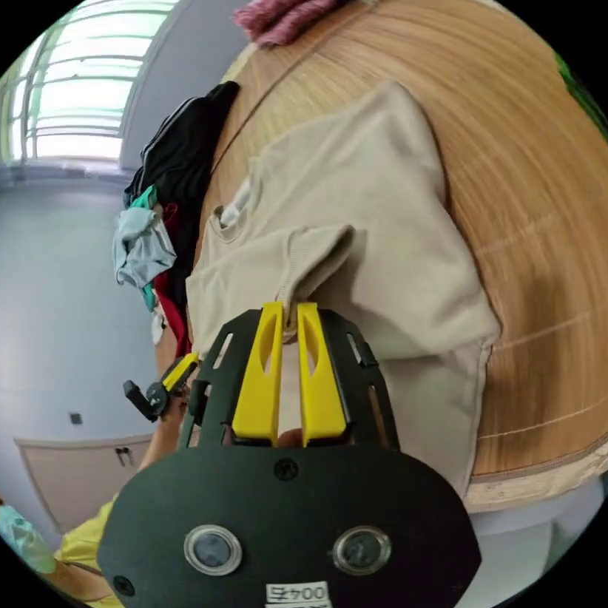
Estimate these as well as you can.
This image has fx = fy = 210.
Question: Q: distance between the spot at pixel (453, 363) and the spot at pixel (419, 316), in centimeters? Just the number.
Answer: 4.4

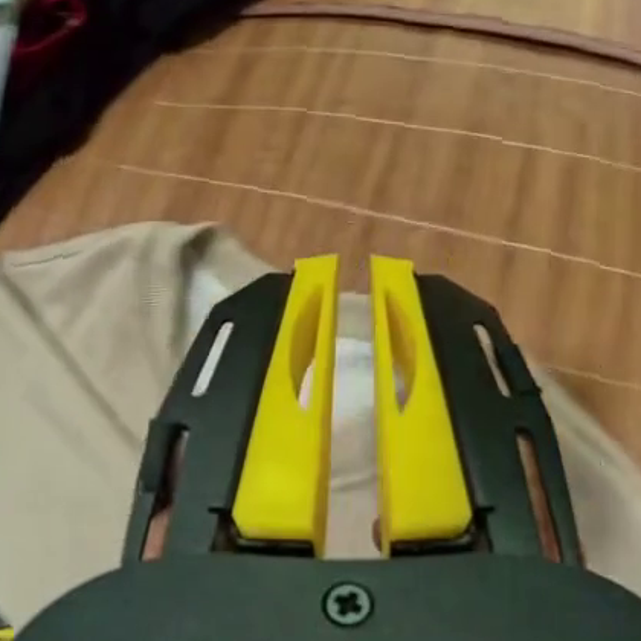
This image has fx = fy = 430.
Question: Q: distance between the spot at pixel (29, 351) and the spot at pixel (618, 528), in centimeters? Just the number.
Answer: 37.7

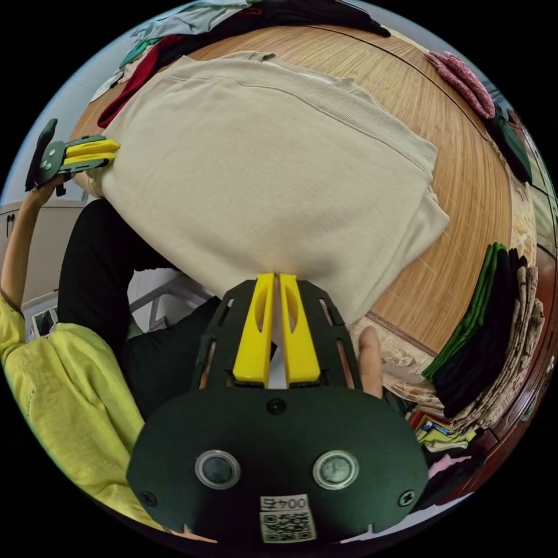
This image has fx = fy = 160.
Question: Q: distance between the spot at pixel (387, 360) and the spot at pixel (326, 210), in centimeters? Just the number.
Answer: 27.5

